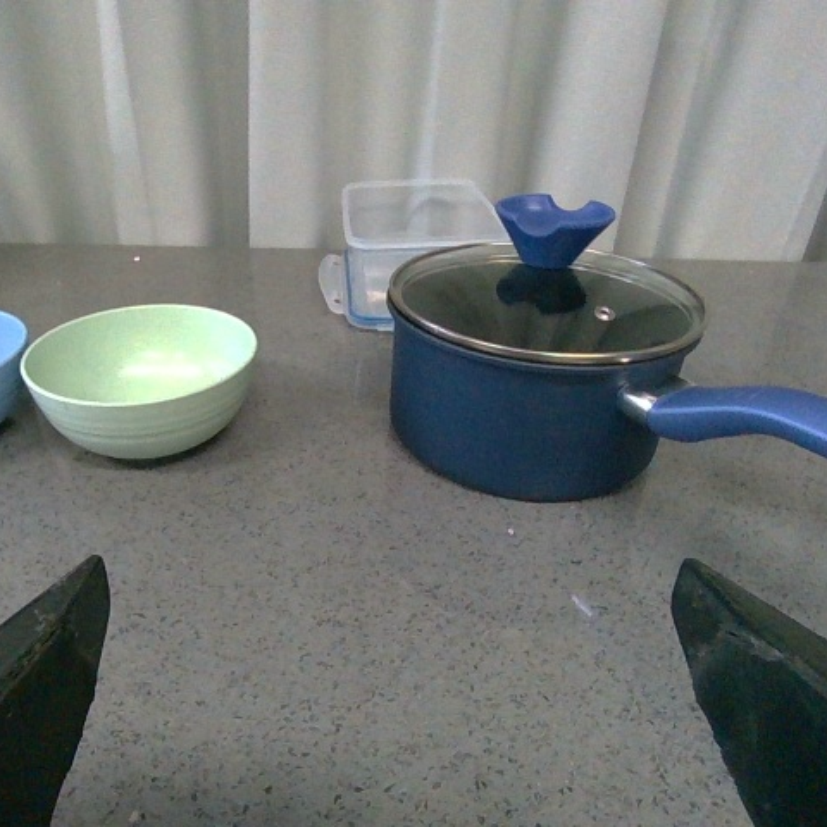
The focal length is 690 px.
Between the long blue handle seen at 824,426 and the green bowl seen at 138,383, the closer to the fingers is the long blue handle.
